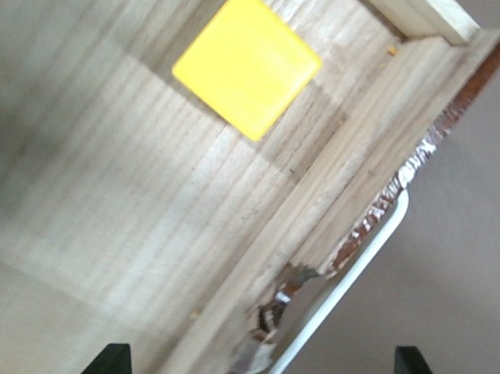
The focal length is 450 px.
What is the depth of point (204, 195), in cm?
27.7
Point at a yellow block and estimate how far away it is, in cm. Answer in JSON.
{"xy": [247, 65], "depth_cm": 22.4}
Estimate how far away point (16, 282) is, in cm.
27.6
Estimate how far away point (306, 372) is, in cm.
42.1
